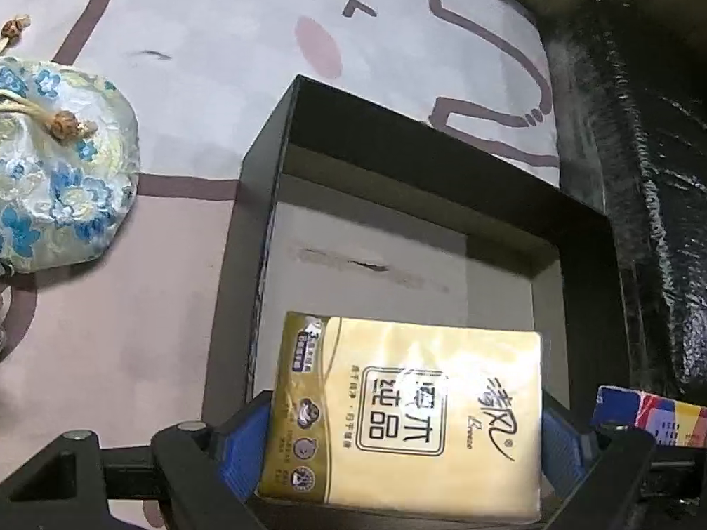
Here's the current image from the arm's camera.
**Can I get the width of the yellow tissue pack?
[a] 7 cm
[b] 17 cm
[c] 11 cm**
a

